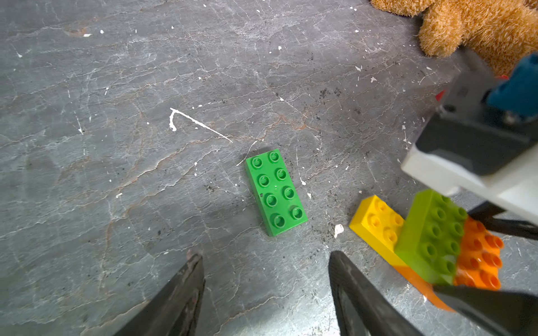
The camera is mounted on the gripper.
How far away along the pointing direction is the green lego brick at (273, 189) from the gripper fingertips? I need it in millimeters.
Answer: about 68 mm
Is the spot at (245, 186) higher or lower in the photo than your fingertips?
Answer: higher
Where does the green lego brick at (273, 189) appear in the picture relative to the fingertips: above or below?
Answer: above
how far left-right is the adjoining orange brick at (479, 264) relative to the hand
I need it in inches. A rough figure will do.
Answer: 6 in to the right
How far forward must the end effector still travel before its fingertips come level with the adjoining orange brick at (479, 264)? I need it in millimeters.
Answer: about 29 mm
